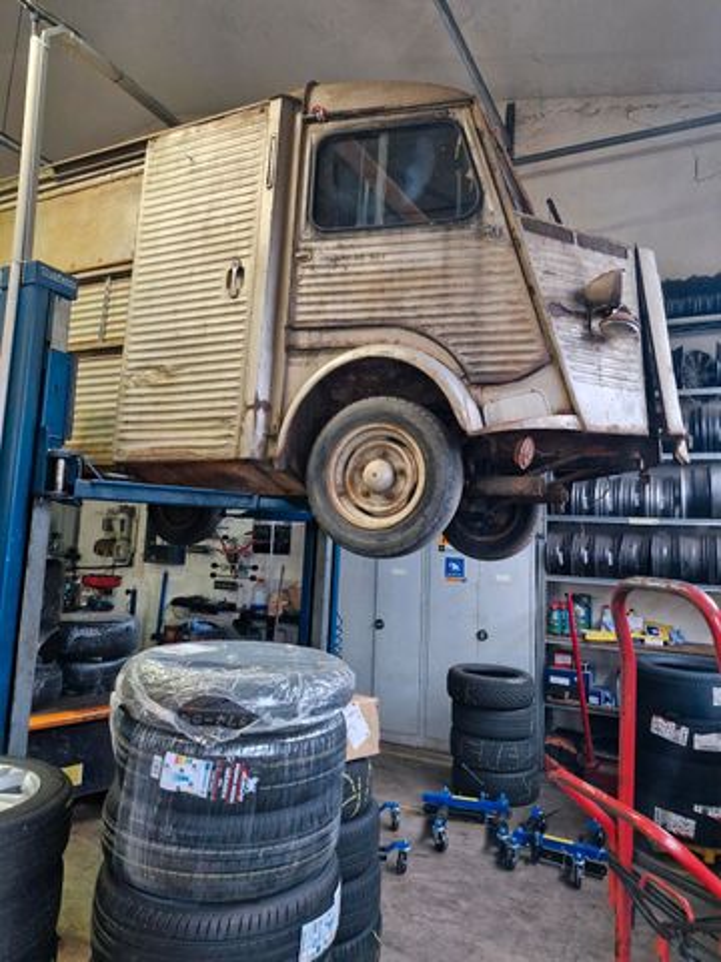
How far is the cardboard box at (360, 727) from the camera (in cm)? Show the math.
Opposite edges: (362, 695), (363, 758)
Real size ≈ 25.0 cm
Size in pixels = √((363 - 362)² + (758 - 695)²) = 63 px
Focal length ≈ 630 px
Distance from the camera = focal length · real size / size in pixels = 630 · 25.0 / 63 = 250.0 cm
